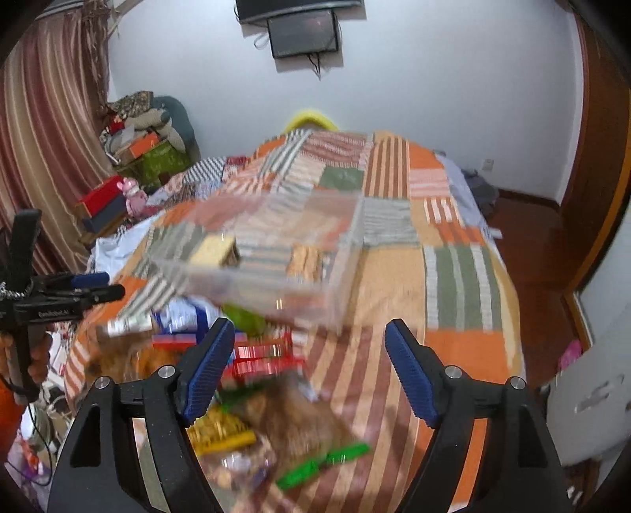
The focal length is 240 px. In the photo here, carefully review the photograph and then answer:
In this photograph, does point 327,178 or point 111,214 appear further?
point 111,214

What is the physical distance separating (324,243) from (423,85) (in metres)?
1.428

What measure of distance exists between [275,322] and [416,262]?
185mm

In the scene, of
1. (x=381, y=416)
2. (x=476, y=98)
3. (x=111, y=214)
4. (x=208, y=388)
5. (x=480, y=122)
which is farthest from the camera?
(x=480, y=122)

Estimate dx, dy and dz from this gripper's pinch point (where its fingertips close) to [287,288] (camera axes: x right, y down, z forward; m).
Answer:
(-0.020, -0.013, 0.085)

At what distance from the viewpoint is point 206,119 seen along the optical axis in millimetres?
1455

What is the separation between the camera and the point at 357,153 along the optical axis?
2.174 ft

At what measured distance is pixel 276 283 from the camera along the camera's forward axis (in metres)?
0.214

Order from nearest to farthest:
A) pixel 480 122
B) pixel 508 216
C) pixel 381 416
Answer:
pixel 381 416 < pixel 480 122 < pixel 508 216

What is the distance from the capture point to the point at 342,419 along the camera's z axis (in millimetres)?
175

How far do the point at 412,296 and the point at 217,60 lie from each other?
178.9 centimetres

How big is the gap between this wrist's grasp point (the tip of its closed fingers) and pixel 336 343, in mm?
128

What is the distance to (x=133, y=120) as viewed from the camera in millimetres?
1236

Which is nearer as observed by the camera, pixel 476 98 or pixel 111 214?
pixel 111 214

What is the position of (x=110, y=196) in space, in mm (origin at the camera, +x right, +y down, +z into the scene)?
(-980, -325, 877)

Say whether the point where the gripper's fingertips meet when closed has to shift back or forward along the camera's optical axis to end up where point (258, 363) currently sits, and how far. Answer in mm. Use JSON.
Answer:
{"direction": "forward", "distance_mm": 20}

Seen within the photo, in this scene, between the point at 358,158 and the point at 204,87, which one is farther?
the point at 204,87

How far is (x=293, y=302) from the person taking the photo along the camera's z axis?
23.0 centimetres

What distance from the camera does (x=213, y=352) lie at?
3.31 inches

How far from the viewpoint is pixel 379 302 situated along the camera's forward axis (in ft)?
0.863

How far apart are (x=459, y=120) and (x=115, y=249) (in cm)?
194.9

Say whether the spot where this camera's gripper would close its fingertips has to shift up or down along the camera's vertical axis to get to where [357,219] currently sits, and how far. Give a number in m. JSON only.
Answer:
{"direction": "up", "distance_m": 0.084}

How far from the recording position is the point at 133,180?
90.0 cm

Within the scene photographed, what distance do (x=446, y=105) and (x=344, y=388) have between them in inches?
65.00

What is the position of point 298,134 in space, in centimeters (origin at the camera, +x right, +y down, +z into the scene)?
(-3.2, -42.0, 72.5)

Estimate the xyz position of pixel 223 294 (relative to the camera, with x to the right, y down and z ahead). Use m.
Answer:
(-0.097, 0.037, 0.267)

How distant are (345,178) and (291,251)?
0.351m
